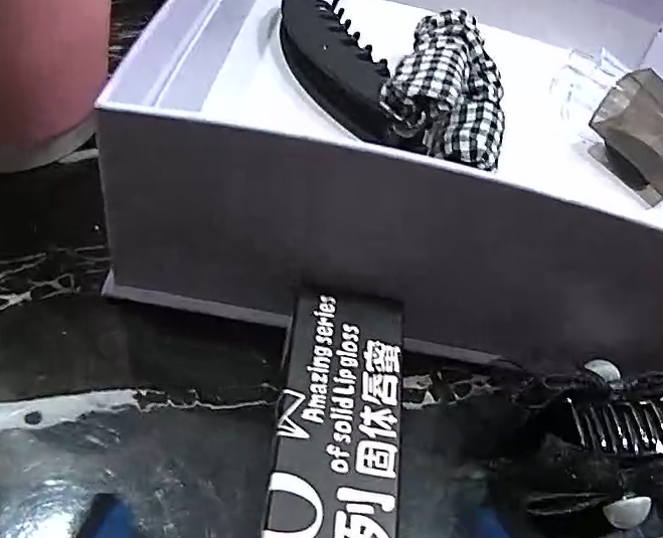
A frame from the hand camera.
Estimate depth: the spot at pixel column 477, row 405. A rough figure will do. The depth of the spot at pixel column 477, row 405 is 15 cm.
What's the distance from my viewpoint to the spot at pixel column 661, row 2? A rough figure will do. In this image, the depth of the spot at pixel column 661, row 2 is roughly 28 cm.
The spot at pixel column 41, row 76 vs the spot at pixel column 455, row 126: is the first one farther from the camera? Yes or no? No
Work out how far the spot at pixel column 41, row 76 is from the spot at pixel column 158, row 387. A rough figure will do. In the real scene, the spot at pixel column 41, row 76 and the spot at pixel column 158, row 387 are separated by 10 cm, point to point.
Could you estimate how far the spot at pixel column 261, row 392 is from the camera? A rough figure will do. In this image, the depth of the spot at pixel column 261, row 392 is roughly 15 cm.
